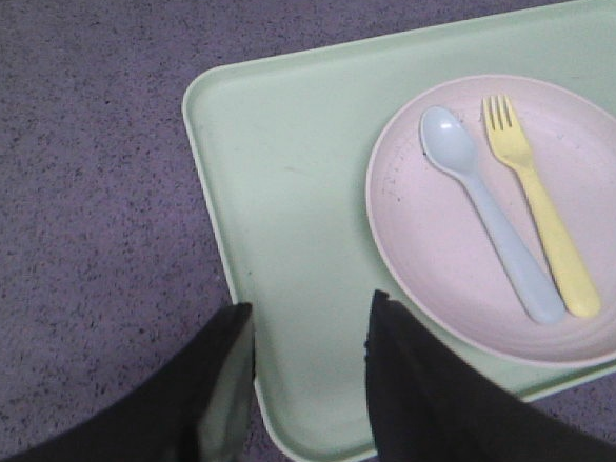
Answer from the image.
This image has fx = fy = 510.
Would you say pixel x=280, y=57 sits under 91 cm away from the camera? yes
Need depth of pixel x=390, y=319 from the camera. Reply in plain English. From where the picture was taken, pixel x=390, y=319 is about 11 cm away.
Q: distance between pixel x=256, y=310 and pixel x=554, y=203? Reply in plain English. Pixel x=554, y=203 lies at a distance from pixel x=256, y=310 of about 21 cm.
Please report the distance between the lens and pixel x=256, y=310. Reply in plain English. Pixel x=256, y=310 appears at a camera distance of 31 cm.
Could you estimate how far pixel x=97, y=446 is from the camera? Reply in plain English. Pixel x=97, y=446 appears at a camera distance of 6 cm.
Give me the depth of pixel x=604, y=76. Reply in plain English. The depth of pixel x=604, y=76 is 40 cm.
